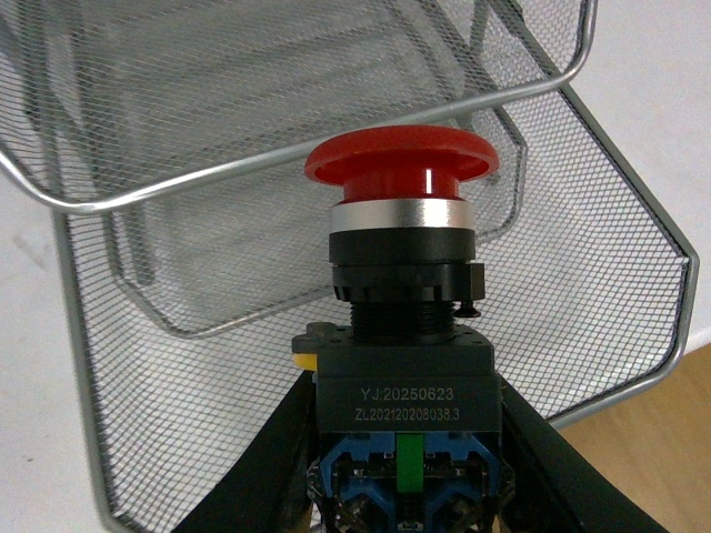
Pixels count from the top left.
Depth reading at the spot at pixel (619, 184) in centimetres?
17.9
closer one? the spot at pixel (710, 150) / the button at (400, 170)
button at (400, 170)
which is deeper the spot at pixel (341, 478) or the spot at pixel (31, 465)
spot at pixel (31, 465)
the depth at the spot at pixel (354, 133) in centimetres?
7.8
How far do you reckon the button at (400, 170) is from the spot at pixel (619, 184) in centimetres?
14.2
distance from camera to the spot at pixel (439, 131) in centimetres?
7.6
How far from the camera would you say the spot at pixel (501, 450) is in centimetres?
7.9
